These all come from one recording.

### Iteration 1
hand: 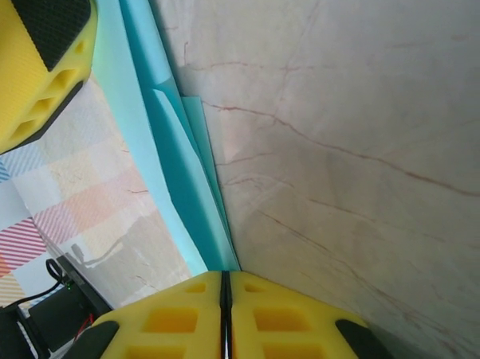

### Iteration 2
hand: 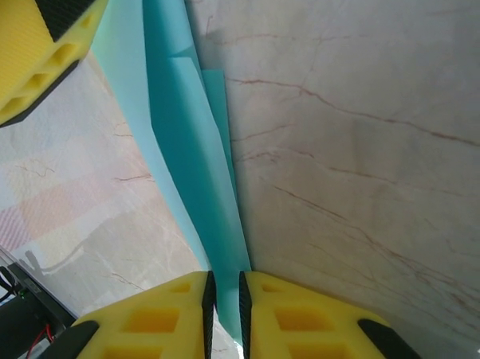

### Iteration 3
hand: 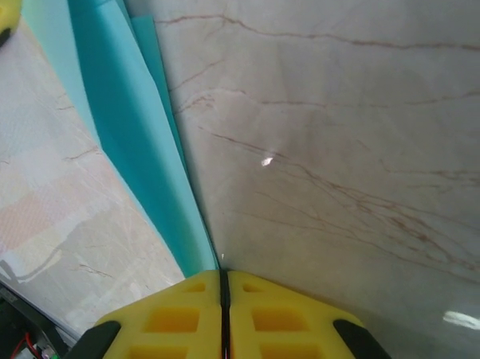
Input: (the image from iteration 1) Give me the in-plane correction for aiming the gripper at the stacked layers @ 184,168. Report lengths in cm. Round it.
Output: 1 cm to the left, 4 cm up
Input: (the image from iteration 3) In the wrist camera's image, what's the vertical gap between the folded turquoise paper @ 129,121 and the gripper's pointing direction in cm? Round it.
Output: 5 cm up
